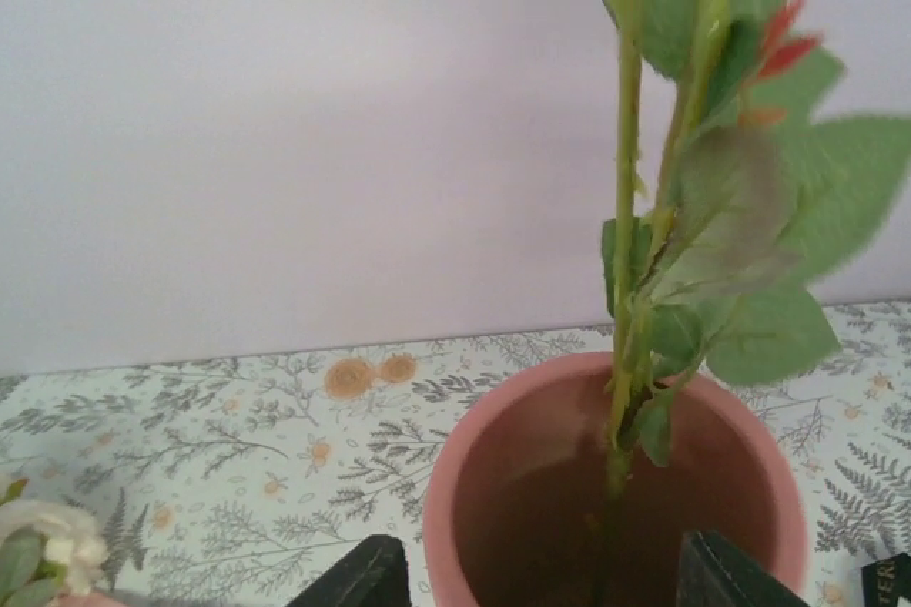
How far must the jaws travel forward to reach the level of the salmon-pink vase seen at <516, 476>?
=> 7.3 cm from the fingertips.
Does the looped black strap seen at <898, 580> lie closer than 20 cm to the tips of the claw?
=> No
Left or right: which way must the jaws travel to line up with the salmon-pink vase?
=> Left, no doubt.
